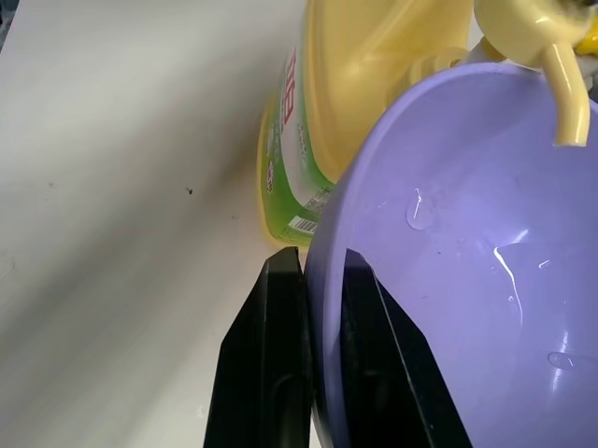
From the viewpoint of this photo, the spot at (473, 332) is 5.4 inches away.
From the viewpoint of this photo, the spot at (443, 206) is 5.2 inches away.
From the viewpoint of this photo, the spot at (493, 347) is 5.5 inches away.
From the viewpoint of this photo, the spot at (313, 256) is 3.1 inches away.
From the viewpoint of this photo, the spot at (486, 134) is 4.7 inches away.
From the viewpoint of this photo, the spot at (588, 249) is 5.5 inches away.
